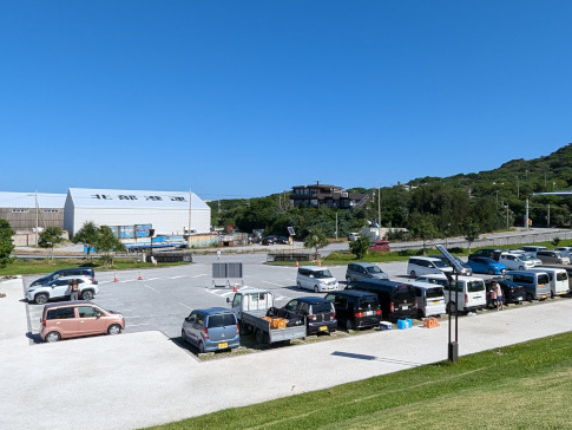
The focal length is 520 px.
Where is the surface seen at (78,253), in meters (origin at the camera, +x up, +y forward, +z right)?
(-4.32, 62.55, -22.89)

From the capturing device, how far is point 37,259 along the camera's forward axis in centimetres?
5356

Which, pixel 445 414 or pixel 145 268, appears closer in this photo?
pixel 445 414

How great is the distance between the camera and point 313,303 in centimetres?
1978

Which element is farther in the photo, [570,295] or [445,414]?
[570,295]

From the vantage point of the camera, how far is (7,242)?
1654 inches

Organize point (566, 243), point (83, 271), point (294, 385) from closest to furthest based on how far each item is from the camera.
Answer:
point (294, 385) < point (83, 271) < point (566, 243)

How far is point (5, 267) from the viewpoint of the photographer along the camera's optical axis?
4460cm

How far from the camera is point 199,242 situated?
7609cm

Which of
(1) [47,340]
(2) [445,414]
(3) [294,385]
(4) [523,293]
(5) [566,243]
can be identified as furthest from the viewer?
(5) [566,243]

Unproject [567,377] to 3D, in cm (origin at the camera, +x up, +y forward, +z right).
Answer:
(-337, 1027, 585)

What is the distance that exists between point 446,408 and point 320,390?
4990mm

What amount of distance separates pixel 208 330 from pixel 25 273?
1210 inches

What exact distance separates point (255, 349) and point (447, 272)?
7.07m

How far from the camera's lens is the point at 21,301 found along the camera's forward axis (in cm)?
2988

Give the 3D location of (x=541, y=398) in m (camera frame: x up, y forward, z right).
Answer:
(-3.06, 8.31, 4.27)

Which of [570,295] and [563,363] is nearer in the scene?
[563,363]

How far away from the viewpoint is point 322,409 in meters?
11.4

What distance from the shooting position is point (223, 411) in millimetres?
12385

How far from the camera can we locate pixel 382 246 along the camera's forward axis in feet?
194

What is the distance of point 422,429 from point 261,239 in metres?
73.5

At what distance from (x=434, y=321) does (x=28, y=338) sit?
51.3ft

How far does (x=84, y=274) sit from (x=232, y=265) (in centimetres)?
1000
